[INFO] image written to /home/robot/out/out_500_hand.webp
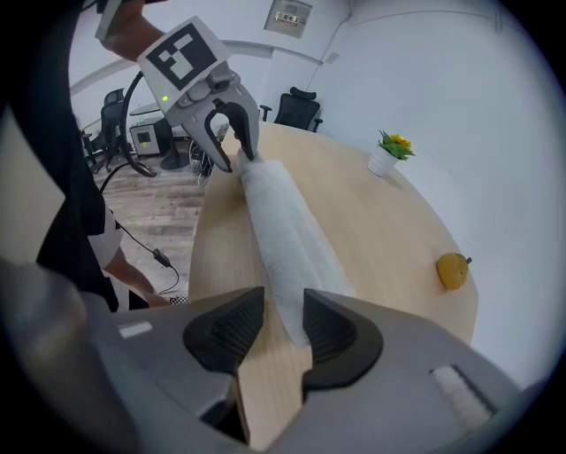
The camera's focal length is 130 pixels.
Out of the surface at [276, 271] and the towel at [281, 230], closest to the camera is the surface at [276, 271].
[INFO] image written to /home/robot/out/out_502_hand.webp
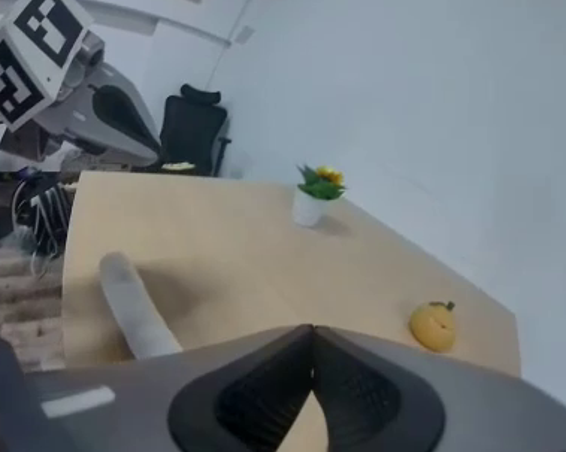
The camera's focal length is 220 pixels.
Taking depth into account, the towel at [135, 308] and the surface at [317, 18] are 166.3 cm apart.
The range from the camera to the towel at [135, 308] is 26.5 cm.
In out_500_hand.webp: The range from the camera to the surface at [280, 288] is 12.6 cm.
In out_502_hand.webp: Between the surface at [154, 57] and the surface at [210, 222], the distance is 199.8 cm.
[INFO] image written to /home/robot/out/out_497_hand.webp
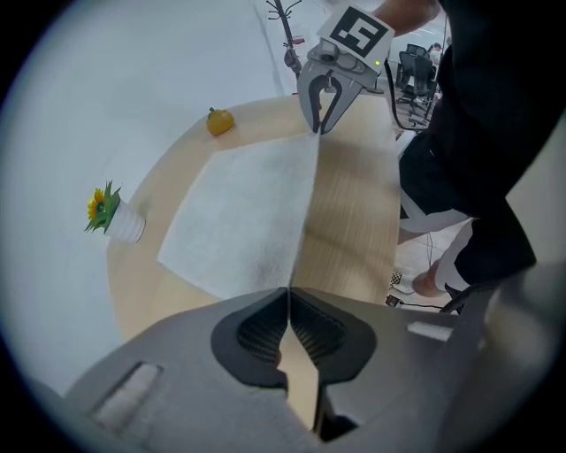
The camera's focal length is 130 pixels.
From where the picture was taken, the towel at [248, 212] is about 19.9 cm away.
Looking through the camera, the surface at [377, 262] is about 12.9 cm away.
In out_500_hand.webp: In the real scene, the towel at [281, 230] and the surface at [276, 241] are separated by 1.8 cm, point to point.
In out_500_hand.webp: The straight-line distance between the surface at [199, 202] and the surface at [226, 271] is 125.8 cm.
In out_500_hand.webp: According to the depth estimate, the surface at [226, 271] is 12.6 cm from the camera.
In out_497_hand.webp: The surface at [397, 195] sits 15.5 cm from the camera.
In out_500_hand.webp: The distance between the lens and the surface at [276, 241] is 15.9 cm.
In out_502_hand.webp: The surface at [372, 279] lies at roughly 50.0 cm from the camera.
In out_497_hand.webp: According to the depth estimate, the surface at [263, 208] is 19.5 cm from the camera.
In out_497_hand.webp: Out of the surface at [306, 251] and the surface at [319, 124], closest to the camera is the surface at [306, 251].
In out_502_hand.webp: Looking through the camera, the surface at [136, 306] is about 26.8 cm away.
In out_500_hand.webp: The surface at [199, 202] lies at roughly 111.3 cm from the camera.
